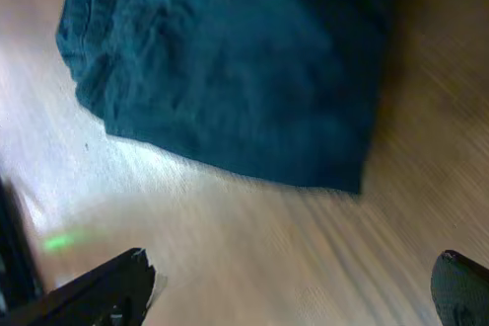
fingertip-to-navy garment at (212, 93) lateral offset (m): 0.041 to the left
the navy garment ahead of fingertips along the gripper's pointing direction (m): 0.086
